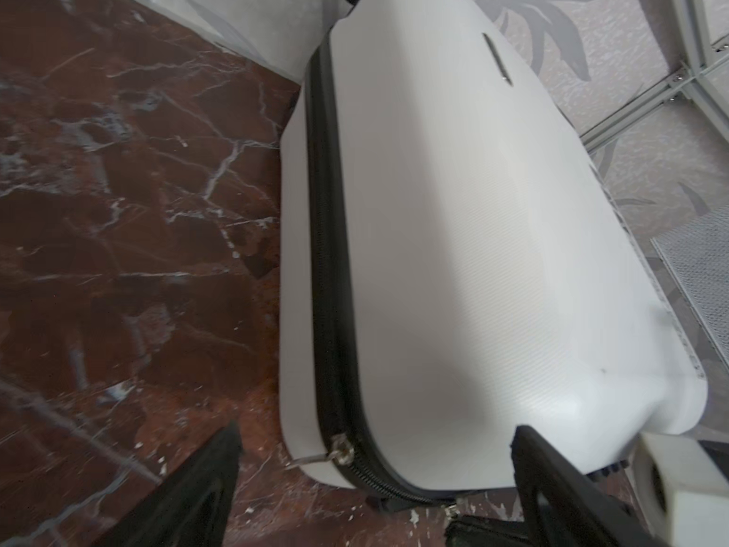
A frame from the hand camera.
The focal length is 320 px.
If the luggage located at [476, 312] were spun around to face directly away from the zipper slider located at [341, 453], which side of the picture would it be facing, left or right? Answer: right
Would it be false to say the luggage located at [476, 312] is to the left of the zipper slider located at [341, 453] from the camera's view? Answer: yes
